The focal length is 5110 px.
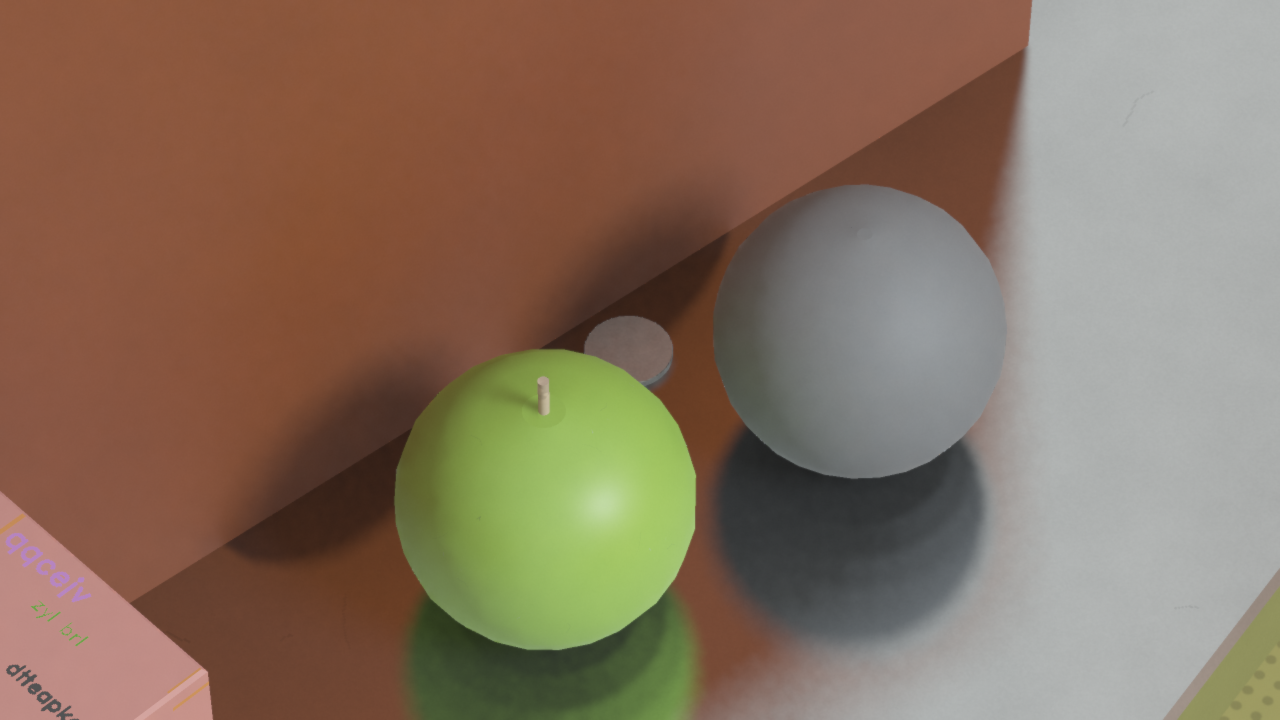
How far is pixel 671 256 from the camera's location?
1.213m

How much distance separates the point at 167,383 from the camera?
1107 millimetres

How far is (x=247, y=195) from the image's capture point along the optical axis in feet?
3.557

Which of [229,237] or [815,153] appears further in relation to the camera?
[815,153]

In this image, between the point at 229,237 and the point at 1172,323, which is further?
the point at 1172,323

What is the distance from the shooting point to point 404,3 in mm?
1079

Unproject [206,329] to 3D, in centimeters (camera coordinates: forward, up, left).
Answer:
(110.5, 0.7, 9.4)

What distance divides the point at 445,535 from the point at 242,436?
0.199 ft

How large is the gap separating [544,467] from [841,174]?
166 millimetres

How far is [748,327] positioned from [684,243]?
0.079m

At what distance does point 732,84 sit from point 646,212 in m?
0.037

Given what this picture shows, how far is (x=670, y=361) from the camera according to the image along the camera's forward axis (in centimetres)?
119.4

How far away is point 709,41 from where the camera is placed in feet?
3.824

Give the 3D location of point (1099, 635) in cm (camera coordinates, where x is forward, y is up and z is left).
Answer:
(114.6, -6.2, -10.3)

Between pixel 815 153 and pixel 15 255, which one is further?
pixel 815 153

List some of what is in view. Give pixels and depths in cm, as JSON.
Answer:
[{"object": "coin", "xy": [632, 347], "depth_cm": 119.7}]

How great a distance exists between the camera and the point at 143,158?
1052 mm

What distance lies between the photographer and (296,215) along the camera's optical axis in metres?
1.100
